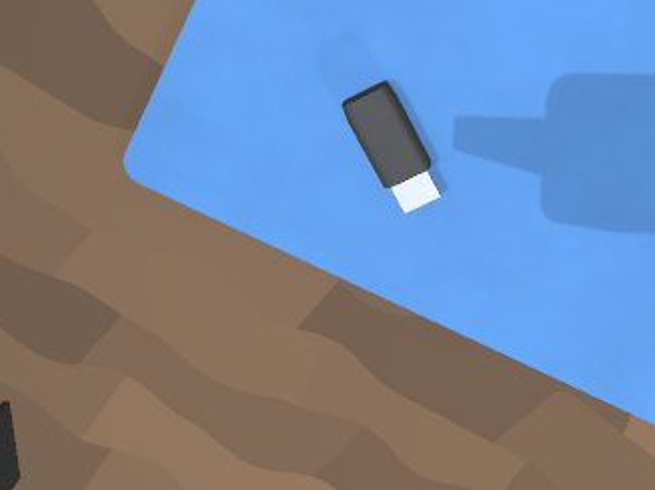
Prompt: From the camera, how far is the plug at pixel (391, 145), in millimetres? Roughly is fine. Number only.
Response: 286

Prompt: Need depth of the spot at pixel (351, 113) from the camera. (in millimetres) Roughly is fine. Number only.
Response: 283

Prompt: Depth to the spot at pixel (187, 211), please. (in millimetres) Roughly is fine. Number only.
Response: 318

Prompt: How far is the spot at pixel (357, 41) from where the picture was taken, in millimetres? Roughly is fine. Number only.
Response: 282

Prompt: Between the plug at pixel (391, 145) and the spot at pixel (357, 41), how far is it, in millimetres? Roughly is fine. Number only.
Response: 39

Prompt: How far from the camera would you say the spot at pixel (53, 79) is, in millimetres? Roughly is fine. Number only.
Response: 301

